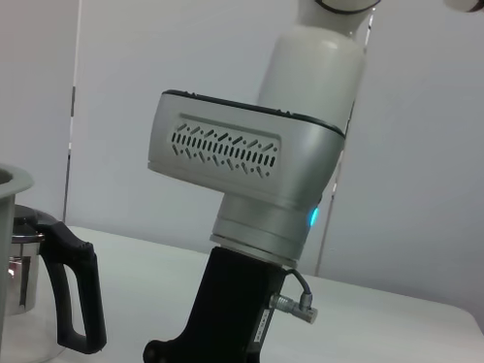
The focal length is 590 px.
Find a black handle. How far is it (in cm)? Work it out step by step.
Position in the image: (61, 249)
Endpoints: (62, 224), (87, 353)
Span in pixels = √((87 − 62)² + (353 − 224)²) = 131 px
Physical span ≈ 10.9 cm
Depth = focal length × physical span / span in pixels = 590 × 10.9 / 131 = 49.1 cm
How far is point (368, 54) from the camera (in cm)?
76.5
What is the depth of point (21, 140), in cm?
74.2
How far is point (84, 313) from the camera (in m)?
0.479
